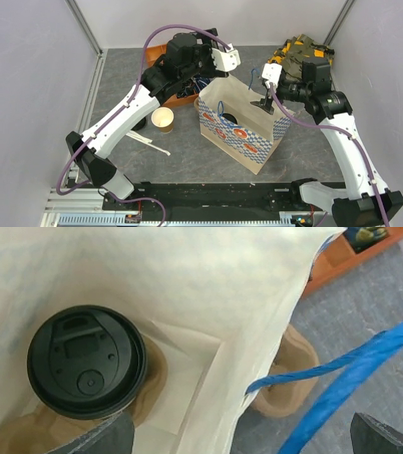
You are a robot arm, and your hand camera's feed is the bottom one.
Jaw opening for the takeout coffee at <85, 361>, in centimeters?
8.5 cm
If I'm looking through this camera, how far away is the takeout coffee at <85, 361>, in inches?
11.3 in
